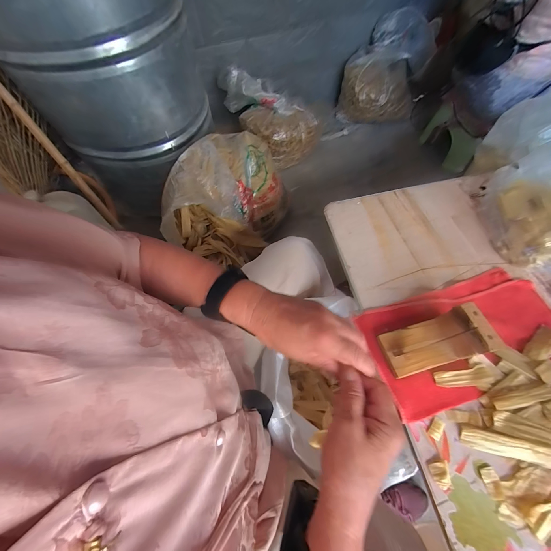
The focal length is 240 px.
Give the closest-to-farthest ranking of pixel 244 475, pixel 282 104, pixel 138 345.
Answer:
1. pixel 138 345
2. pixel 244 475
3. pixel 282 104

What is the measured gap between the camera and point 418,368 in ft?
1.072

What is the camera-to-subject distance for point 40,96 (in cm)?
69.5

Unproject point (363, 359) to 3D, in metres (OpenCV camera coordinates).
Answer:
(0.089, 0.085, 0.245)

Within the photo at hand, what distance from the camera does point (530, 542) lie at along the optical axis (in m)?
0.259

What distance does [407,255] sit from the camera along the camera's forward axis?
43.0cm

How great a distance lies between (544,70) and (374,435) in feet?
4.354

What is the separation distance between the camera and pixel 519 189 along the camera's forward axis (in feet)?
1.379

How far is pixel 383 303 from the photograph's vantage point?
39.1 cm

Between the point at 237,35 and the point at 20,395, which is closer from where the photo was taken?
the point at 20,395

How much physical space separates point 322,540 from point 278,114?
52.93 inches

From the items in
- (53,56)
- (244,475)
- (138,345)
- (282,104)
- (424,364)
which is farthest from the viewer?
(282,104)

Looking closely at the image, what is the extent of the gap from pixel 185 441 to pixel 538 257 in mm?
539

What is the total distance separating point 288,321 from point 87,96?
843 mm

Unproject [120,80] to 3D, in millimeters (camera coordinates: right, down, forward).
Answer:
(-426, -534, 660)

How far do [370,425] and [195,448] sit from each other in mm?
152

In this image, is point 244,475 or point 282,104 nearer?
point 244,475

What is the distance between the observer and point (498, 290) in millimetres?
383

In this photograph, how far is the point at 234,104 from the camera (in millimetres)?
1180

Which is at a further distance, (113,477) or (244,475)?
(244,475)

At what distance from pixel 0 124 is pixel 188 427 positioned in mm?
1234

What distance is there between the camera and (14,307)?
0.419ft

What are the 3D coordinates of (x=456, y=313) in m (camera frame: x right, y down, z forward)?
(0.229, 0.048, 0.304)
